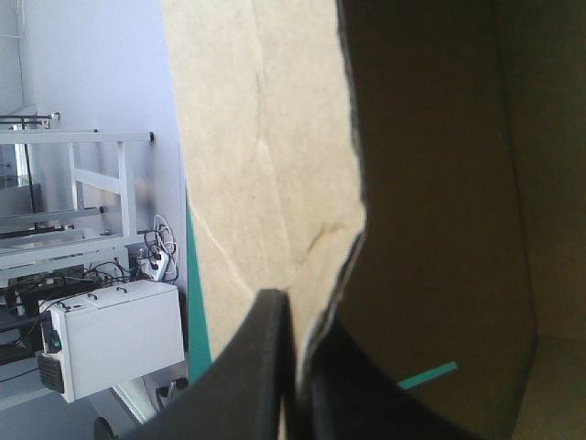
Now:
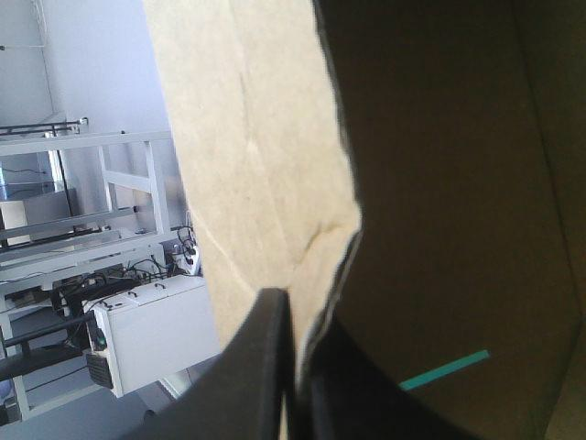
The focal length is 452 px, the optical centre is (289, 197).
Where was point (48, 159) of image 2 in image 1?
[13, 153]
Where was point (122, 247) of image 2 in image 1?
[85, 247]
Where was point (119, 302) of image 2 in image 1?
[78, 304]
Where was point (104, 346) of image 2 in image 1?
[59, 348]
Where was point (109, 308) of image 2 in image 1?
[67, 309]
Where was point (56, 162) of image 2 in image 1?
[22, 156]
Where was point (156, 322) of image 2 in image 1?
[115, 326]
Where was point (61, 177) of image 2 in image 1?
[26, 171]
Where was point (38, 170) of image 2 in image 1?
[3, 162]
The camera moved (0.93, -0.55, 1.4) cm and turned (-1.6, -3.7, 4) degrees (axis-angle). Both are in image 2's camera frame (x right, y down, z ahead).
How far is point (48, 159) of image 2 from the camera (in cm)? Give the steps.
Same point in image 1: (13, 153)
Lens distortion: small
With the camera's turn undone = (13, 153) rotated by (1.6, 3.7, -4) degrees = (48, 160)
Disparity in y = 160 - 159 = 1 px, too small to triangulate
Depth by eye ≈ 486.8 cm
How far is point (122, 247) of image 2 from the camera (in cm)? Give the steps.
Same point in image 1: (85, 247)
Lens distortion: small
With the camera's turn undone = (85, 247) rotated by (1.6, 3.7, -4) degrees = (123, 246)
Disparity in x = 123 - 122 = 1 px, too small to triangulate
Depth by eye ≈ 348.8 cm
